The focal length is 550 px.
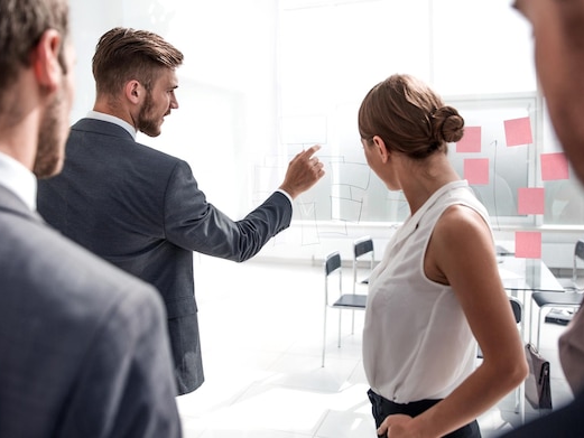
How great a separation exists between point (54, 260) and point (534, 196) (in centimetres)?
284

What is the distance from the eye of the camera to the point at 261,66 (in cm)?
441

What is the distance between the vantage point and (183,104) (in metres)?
4.33

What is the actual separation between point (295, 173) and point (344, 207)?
2204mm

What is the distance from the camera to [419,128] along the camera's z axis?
4.21 ft

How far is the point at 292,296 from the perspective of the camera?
18.0 ft

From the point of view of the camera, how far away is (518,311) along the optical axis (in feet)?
9.25

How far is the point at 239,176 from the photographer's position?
14.8 feet

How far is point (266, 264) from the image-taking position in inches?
201

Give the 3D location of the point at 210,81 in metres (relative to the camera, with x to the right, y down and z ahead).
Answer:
(-0.66, -1.12, 4.49)

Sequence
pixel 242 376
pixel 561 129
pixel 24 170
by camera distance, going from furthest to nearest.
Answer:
pixel 242 376 > pixel 24 170 > pixel 561 129

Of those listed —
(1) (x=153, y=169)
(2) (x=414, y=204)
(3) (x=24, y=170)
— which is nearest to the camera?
(3) (x=24, y=170)

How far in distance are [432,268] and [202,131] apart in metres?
3.50

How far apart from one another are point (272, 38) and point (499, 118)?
71.6 inches

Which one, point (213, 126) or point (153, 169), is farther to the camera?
point (213, 126)

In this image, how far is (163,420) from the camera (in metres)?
0.55

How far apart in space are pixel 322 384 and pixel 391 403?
2.36 m

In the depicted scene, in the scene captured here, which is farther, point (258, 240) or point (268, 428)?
point (268, 428)

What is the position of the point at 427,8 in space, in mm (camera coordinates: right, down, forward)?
(1074, -1669, 4387)

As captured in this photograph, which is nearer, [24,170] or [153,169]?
[24,170]

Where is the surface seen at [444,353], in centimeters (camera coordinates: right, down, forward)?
(34, 30, 122)

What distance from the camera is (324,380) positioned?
3652 mm

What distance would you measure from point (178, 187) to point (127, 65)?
0.46 m
